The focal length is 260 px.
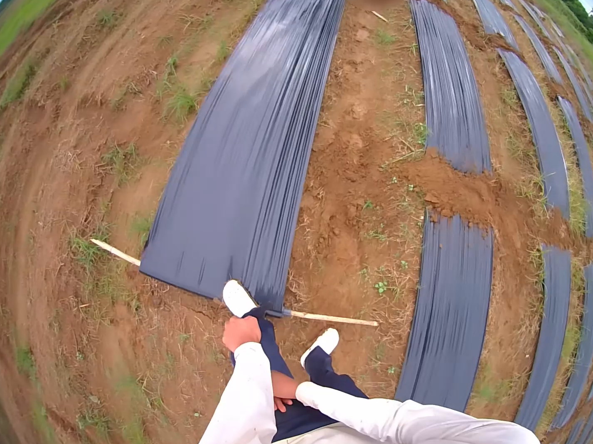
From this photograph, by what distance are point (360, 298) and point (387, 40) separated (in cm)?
203.1

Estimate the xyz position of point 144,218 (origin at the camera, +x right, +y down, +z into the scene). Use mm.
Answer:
(-845, -17, 1242)

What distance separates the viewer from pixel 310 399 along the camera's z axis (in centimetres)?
44.0

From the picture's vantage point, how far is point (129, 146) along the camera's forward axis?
4.334ft

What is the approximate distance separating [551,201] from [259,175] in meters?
2.374

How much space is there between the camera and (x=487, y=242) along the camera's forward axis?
1.284m

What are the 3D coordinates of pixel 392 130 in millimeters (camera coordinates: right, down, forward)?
(608, -593, 1493)

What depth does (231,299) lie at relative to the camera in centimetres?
106.8

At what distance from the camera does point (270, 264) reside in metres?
1.187

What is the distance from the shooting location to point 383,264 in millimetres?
1311

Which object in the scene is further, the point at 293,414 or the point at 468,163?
the point at 468,163

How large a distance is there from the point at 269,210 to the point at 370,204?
56.2 cm

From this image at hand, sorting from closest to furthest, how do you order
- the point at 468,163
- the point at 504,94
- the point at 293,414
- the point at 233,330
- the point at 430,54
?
the point at 293,414
the point at 233,330
the point at 468,163
the point at 430,54
the point at 504,94

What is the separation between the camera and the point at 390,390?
44.01 inches

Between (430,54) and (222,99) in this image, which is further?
(430,54)

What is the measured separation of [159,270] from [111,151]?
0.889m

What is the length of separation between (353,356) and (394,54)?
2.178 m

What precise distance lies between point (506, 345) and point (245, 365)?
2.038 m

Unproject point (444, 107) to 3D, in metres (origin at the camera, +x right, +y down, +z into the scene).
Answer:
(0.983, -0.776, 1.383)

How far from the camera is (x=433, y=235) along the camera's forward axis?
1266mm

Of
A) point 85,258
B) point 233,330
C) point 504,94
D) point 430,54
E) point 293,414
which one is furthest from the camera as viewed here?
point 504,94

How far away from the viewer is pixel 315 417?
1.477 ft
